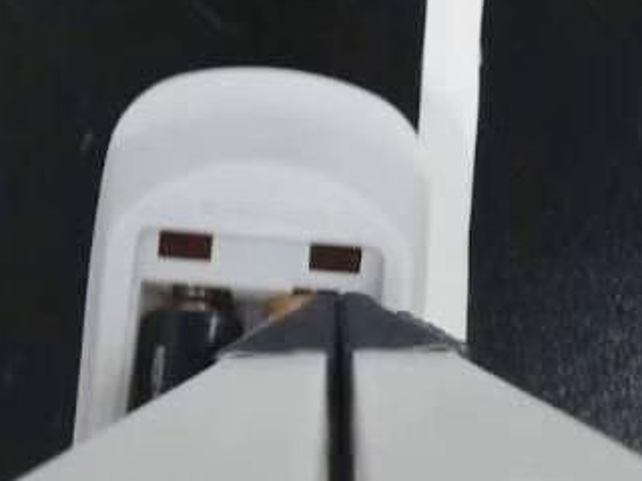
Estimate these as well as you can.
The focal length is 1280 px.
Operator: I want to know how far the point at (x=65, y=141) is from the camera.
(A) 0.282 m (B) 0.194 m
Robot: (B)
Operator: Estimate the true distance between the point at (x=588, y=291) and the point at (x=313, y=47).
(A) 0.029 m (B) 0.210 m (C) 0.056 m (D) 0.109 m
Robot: (C)
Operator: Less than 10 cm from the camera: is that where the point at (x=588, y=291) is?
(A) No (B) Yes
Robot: (A)
